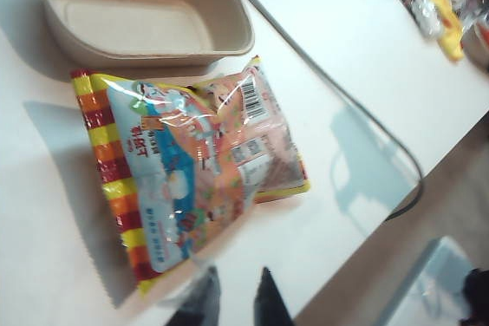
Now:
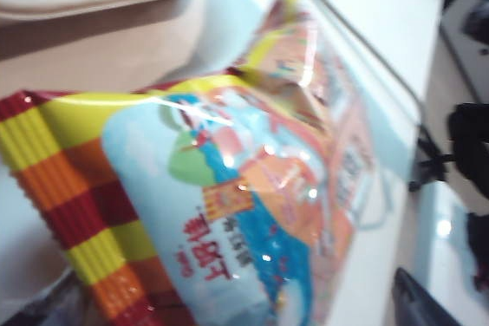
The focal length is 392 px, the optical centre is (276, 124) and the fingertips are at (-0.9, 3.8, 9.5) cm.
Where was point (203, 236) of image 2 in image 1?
[138, 135]
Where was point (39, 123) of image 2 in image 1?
[88, 80]
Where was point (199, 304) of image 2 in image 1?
[133, 165]
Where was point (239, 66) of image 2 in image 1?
[194, 85]
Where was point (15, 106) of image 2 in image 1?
[81, 73]
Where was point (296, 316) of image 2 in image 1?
[182, 190]
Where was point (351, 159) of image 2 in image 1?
[255, 144]
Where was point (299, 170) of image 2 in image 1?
[193, 122]
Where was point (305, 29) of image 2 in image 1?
[242, 74]
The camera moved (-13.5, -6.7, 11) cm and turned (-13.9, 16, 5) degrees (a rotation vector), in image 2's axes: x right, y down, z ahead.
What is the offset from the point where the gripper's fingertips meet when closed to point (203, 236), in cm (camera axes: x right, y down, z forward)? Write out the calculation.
In image 1: (138, 135)
Lens distortion: small
With the camera's turn undone = (138, 135) rotated by (13.9, -16, -5) degrees = (-10, 52)
Shift in x = -10 - 203 = -213 px
Pixels from centre = -10 - 276 = -286 px
Depth = (focal length * move right - pixels from centre * move ahead) / shift = (392 * (-13.5) - (-286) * 11) / (-213) = (-5292 - (-3146)) / (-213) = -2146 / (-213) = 10.1 cm
Right of the camera = (x - centre x) * depth / focal length = (203 - 276) * 10.1 / 392 = -1.9 cm
Down from the camera = (y - centre y) * depth / focal length = (236 - 124) * 10.1 / 392 = 2.9 cm
Offset = (right, down, depth) - fingertips = (-1.9, 2.9, 10.1) - (-0.9, 3.8, 9.5) = (-1.0, -0.9, 0.6) cm
Would closing now pinch that exact spot? maybe
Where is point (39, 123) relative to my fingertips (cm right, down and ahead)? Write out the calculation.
In image 1: (88, 80)
Lens distortion: small
With the camera's turn undone = (88, 80) rotated by (13.9, -16, -5) degrees = (-101, -15)
Shift in x = -101 - 39 = -140 px
Pixels from centre = -101 - 276 = -377 px
Depth = (focal length * move right - pixels from centre * move ahead) / shift = (392 * (-13.5) - (-377) * 11) / (-140) = (-5292 - (-4147)) / (-140) = -1145 / (-140) = 8.2 cm
Right of the camera = (x - centre x) * depth / focal length = (39 - 276) * 8.2 / 392 = -5.0 cm
Down from the camera = (y - centre y) * depth / focal length = (123 - 124) * 8.2 / 392 = 0.0 cm
Offset = (right, down, depth) - fingertips = (-5.0, 0.0, 8.2) - (-0.9, 3.8, 9.5) = (-4.1, -3.8, -1.3) cm
Would closing now pinch that exact spot? no
